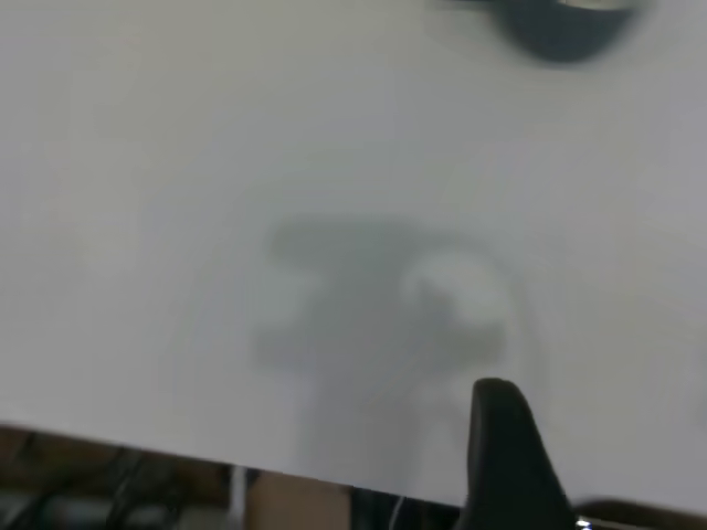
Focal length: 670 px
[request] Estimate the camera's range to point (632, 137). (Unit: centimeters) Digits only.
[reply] 43.8
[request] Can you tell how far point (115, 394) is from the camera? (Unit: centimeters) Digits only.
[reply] 45.9
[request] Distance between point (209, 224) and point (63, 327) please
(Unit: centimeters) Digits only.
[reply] 12.1
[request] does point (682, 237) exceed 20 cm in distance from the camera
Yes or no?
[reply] Yes.
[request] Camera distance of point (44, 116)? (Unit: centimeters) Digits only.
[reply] 46.1
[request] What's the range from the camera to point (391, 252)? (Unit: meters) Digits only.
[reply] 0.447
